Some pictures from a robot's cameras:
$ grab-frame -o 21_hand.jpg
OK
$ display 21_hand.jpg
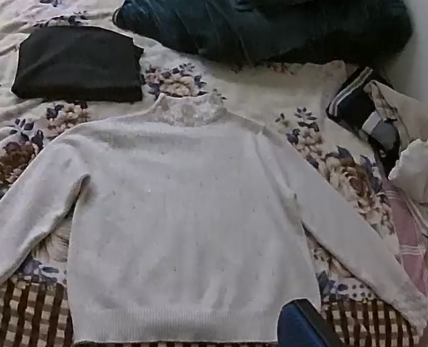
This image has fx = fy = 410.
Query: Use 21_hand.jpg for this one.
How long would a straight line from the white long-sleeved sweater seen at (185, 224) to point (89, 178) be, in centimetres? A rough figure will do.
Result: 21 cm
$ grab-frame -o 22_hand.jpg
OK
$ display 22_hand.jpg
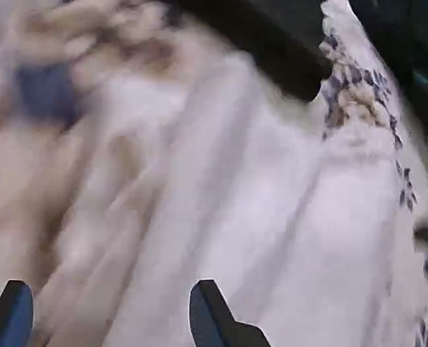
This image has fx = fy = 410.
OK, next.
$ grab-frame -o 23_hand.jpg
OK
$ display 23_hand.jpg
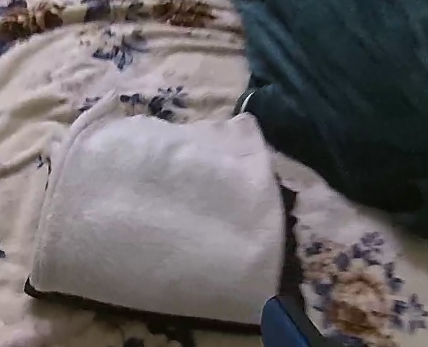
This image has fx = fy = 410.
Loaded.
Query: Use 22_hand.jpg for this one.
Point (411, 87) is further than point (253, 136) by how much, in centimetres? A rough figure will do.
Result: 18 cm
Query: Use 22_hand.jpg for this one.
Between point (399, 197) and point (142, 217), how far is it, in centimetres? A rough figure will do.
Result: 30 cm
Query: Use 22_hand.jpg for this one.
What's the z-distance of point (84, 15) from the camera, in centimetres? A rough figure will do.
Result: 21 cm
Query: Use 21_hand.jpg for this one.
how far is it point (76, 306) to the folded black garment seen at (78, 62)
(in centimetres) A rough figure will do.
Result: 59 cm
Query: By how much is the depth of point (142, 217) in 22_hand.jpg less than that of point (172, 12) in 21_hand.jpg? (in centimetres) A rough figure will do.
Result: 83 cm
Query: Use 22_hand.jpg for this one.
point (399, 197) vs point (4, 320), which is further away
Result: point (399, 197)
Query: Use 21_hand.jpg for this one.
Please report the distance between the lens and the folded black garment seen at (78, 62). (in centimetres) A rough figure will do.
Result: 93 cm
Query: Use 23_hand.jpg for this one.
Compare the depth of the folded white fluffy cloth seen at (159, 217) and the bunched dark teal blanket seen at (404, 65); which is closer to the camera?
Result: the folded white fluffy cloth
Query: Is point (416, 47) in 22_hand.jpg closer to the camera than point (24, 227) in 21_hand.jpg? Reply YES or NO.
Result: YES
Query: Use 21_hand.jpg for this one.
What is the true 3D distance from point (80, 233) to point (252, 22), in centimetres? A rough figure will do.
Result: 68 cm
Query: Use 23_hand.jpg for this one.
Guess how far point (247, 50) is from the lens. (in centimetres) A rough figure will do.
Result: 70 cm
